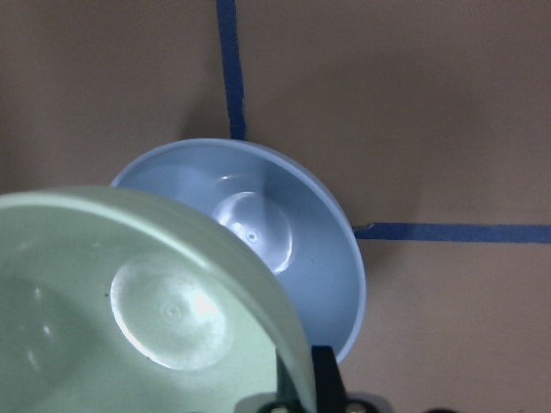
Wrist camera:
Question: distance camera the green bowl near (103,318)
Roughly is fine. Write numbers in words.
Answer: Eighteen centimetres.

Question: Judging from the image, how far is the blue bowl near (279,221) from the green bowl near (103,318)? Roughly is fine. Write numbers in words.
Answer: Eleven centimetres.

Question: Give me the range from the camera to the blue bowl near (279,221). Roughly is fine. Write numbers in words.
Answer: Twenty-five centimetres.

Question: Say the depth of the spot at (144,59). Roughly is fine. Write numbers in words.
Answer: Twenty-four centimetres.

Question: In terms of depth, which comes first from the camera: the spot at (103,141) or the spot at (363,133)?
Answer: The spot at (363,133).

